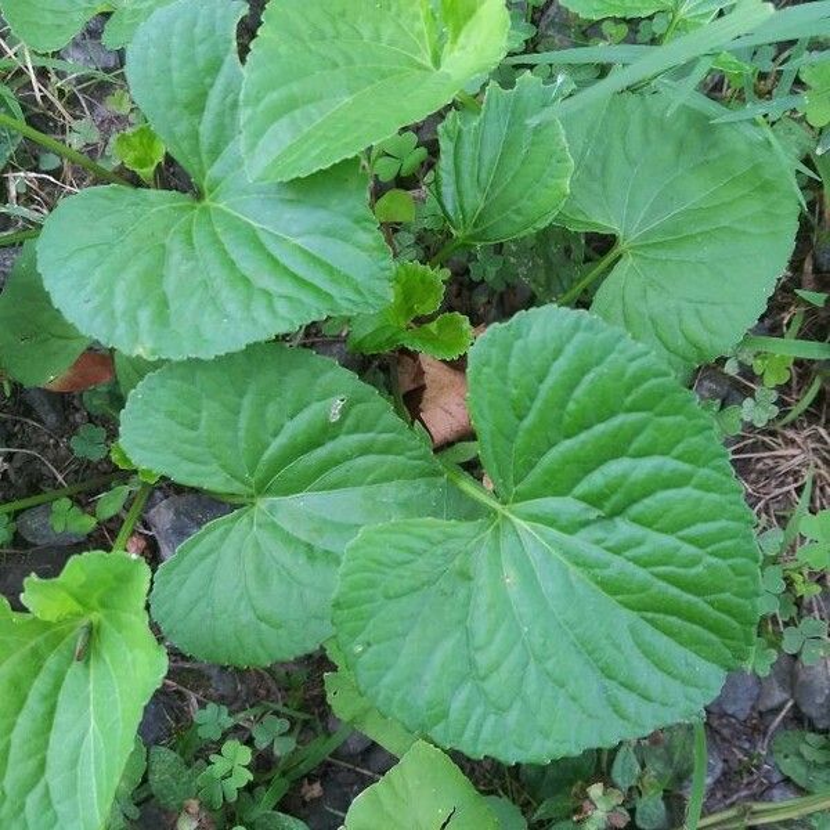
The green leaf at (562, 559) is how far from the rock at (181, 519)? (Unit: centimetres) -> 10.1
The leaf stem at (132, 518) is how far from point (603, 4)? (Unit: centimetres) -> 14.6
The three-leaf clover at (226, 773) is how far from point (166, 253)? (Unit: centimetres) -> 11.6
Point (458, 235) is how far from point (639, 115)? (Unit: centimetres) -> 4.6
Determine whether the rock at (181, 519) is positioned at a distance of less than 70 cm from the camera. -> yes
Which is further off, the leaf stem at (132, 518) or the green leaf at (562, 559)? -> leaf stem
